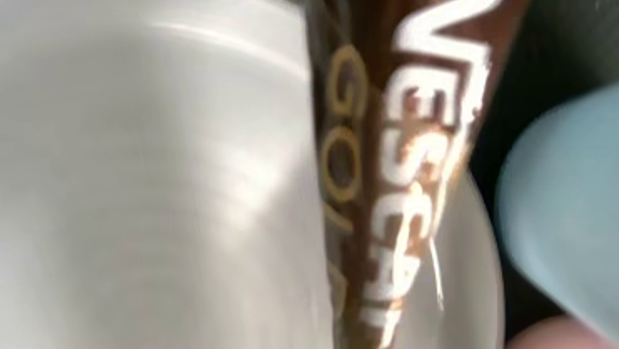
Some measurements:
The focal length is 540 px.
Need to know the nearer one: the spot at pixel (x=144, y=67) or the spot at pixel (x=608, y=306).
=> spot at pixel (x=608, y=306)
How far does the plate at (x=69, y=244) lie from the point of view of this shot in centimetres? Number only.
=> 16.0
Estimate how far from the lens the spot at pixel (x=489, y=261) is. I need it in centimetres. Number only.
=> 16.4
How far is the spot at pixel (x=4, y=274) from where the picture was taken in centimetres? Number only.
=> 15.8
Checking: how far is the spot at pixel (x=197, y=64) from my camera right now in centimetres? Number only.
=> 15.1
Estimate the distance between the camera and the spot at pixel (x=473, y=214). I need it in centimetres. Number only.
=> 16.3
